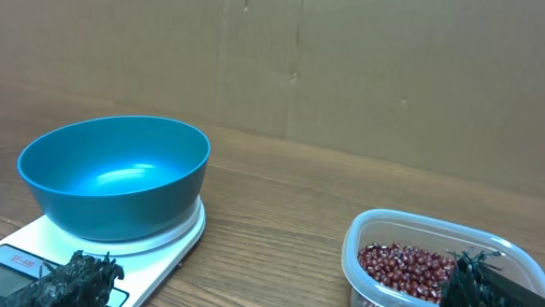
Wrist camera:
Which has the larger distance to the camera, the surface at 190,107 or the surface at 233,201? It's the surface at 190,107.
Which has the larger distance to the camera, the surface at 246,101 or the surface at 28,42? It's the surface at 28,42.
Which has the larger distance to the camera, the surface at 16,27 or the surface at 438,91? It's the surface at 16,27.
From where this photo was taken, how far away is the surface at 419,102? It's about 21.9 in away.
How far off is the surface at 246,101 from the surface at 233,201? Estimated: 10.1 in.
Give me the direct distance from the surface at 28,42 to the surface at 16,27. Roughly 1.6 in in a straight line.
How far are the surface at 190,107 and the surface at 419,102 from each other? ~16.7 in
